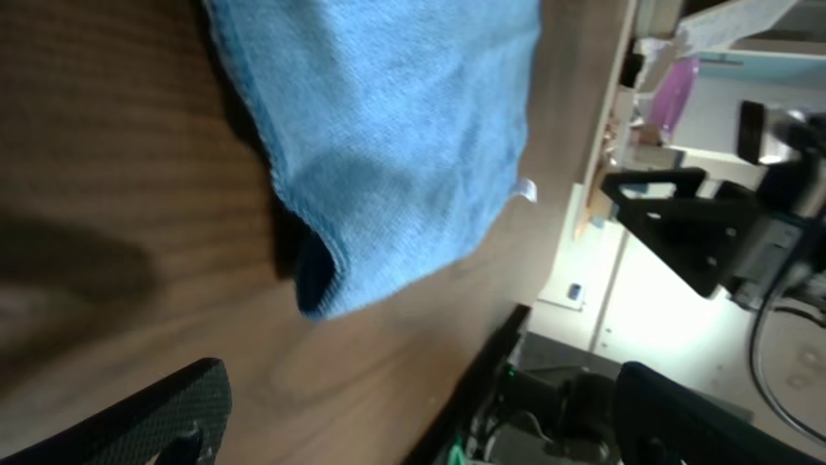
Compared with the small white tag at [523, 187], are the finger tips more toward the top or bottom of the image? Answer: Bottom.
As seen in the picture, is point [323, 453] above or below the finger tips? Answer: Below.
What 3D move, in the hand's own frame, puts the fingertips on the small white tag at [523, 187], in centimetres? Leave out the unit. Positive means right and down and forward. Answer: 9.7, 5.9, 29.1
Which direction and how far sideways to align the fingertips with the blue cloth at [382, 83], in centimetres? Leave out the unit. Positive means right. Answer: -1.3
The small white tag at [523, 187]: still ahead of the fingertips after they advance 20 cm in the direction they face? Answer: Yes.
